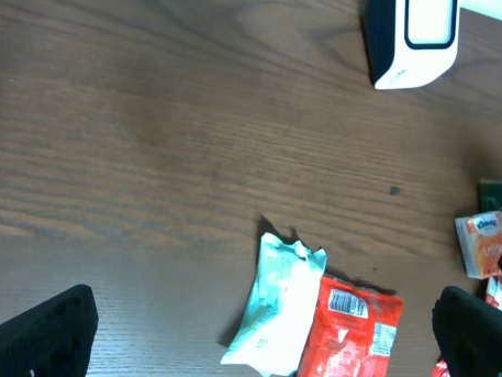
wrist-cam end effector alignment to the red snack bag near 358,312: 3.9 in right, 8.3 in down
remaining stroke from the jaw tips to the pale green packet near 267,344: 6.4 in
wrist cam up-down from the tool axis to the pale green packet near 267,344: 8.5 in down
the red snack bag near 358,312 offset from the gripper tips along pointing direction: 7.8 in
lateral move to align with the pale green packet near 267,344: 0.2 in right
